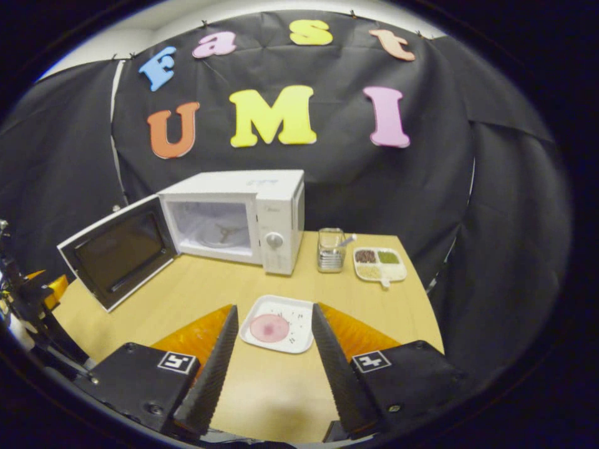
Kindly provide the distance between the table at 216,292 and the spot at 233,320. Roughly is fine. 0.39 metres.
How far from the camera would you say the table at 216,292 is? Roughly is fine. 0.45 metres.
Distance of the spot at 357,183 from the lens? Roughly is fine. 0.83 metres.
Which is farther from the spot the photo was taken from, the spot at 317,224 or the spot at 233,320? The spot at 317,224.
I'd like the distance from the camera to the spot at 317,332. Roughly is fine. 0.12 metres.
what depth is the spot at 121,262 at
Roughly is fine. 0.37 metres.
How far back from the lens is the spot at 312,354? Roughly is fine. 0.31 metres.
